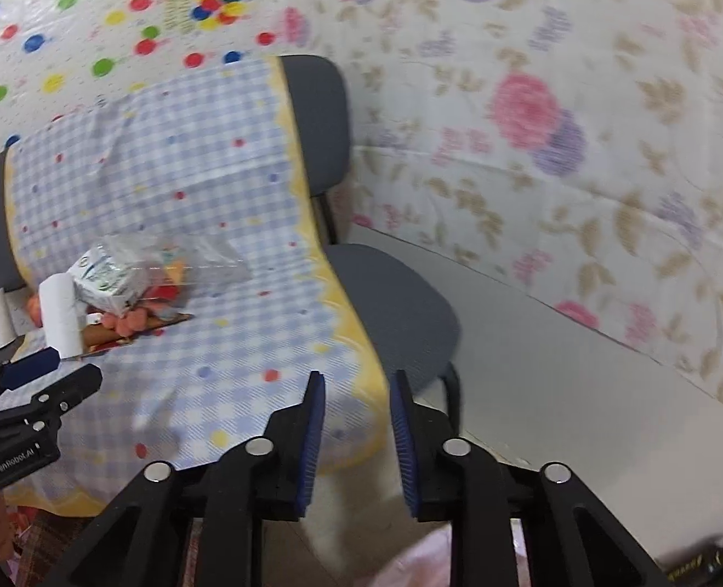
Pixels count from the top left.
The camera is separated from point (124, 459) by 0.227 m.
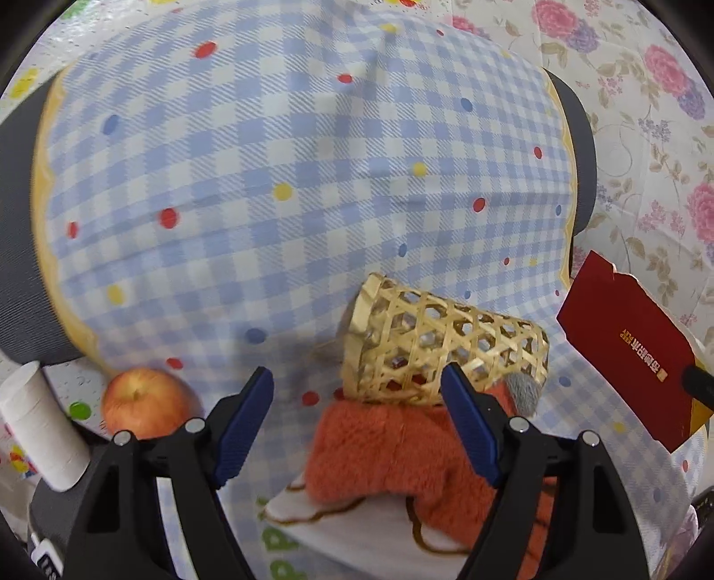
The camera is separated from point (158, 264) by 0.137 m.
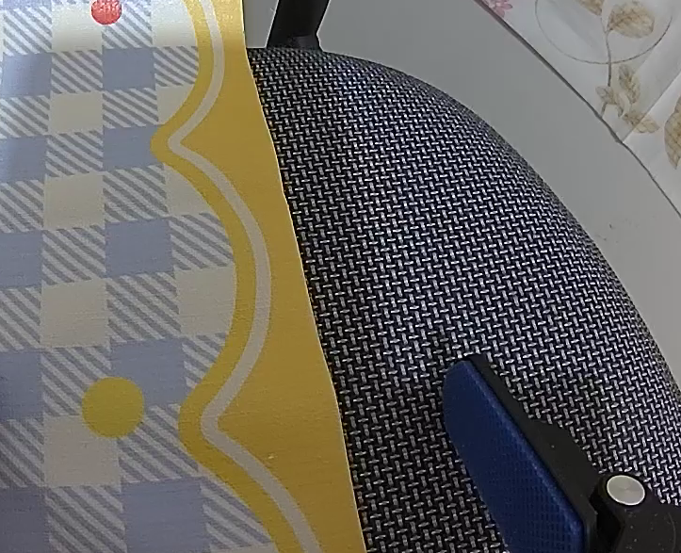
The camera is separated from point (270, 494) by 0.107 m.
